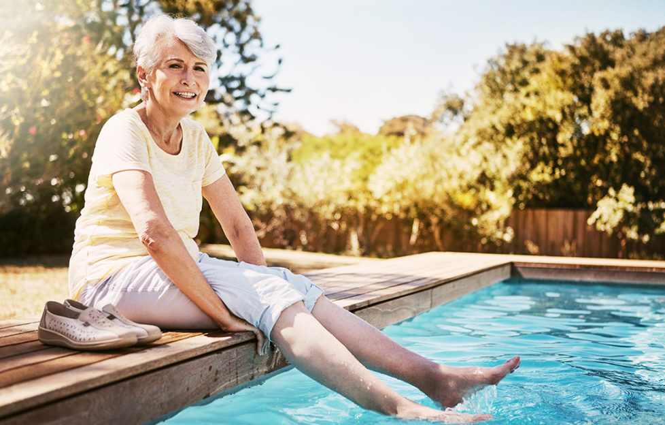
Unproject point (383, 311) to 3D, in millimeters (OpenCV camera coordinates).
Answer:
(315, 616, 3877)

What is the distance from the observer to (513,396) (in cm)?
276

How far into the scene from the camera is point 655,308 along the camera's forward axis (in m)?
5.58

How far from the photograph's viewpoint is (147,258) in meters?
2.29

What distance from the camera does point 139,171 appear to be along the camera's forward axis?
219 cm

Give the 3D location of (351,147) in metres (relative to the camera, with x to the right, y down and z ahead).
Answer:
(1.06, -3.67, 35.16)

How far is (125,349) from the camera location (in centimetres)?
208

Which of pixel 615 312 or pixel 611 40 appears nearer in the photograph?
pixel 615 312

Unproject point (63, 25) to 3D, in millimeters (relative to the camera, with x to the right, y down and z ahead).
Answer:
(-3830, -2658, 8867)

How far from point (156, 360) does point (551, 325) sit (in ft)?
11.7

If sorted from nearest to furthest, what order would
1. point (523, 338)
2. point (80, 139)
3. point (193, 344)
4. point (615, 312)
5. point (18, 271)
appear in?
point (193, 344) < point (523, 338) < point (615, 312) < point (18, 271) < point (80, 139)

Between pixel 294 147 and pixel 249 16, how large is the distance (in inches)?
329

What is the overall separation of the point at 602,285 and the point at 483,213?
6.41 m

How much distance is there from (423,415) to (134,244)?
1207 millimetres

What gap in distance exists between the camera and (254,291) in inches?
88.6

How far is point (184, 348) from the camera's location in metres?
2.12

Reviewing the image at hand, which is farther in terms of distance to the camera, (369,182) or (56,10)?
(369,182)

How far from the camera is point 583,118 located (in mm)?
13758

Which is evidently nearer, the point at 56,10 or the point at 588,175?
the point at 56,10

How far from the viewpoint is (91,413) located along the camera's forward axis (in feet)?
5.63

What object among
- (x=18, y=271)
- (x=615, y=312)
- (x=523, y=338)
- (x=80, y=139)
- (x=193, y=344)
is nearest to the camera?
(x=193, y=344)

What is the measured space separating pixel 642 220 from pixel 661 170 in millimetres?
1806

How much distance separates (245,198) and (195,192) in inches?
471
